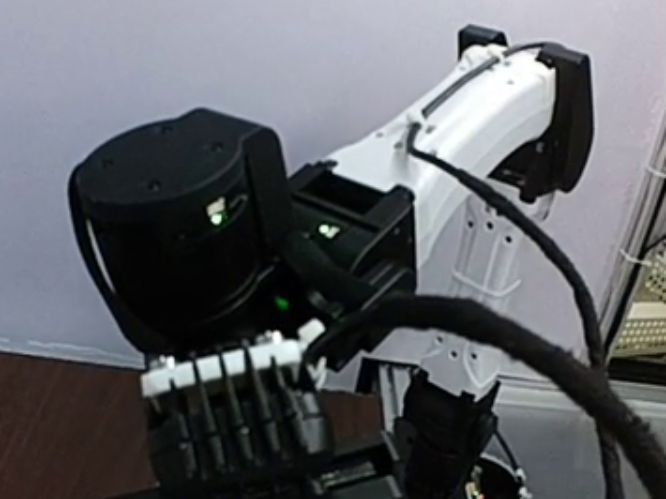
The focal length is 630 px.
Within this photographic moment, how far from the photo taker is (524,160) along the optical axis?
0.454 m

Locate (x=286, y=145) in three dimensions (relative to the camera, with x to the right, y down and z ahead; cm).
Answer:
(-5.2, -11.8, 70.5)

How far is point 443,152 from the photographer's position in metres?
0.325

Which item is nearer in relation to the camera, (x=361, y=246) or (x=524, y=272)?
(x=361, y=246)

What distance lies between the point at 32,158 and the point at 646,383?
0.931 meters

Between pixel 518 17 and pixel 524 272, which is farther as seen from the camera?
pixel 524 272

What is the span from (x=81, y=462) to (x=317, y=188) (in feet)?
1.475

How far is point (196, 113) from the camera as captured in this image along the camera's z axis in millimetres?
221

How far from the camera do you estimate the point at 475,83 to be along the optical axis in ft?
1.199

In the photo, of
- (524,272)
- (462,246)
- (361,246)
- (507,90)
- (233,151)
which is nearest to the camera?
(233,151)

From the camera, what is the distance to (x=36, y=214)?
2.414 ft

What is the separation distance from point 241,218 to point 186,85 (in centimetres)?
51.8

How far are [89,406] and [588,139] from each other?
58.6 centimetres

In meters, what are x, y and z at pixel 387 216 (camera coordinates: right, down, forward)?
(0.024, -0.015, 0.283)

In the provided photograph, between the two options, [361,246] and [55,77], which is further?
[55,77]

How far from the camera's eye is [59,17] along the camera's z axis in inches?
25.35

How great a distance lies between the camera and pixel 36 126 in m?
0.692

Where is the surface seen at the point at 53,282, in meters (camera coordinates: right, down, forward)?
(-0.364, 0.035, 0.770)

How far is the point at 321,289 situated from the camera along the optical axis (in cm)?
24.7

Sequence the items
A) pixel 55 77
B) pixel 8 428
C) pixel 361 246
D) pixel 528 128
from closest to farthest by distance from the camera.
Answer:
1. pixel 361 246
2. pixel 528 128
3. pixel 8 428
4. pixel 55 77

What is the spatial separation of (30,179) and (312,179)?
54.6cm

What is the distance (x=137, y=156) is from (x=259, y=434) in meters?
0.124

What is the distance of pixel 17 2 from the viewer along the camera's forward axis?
0.634 meters
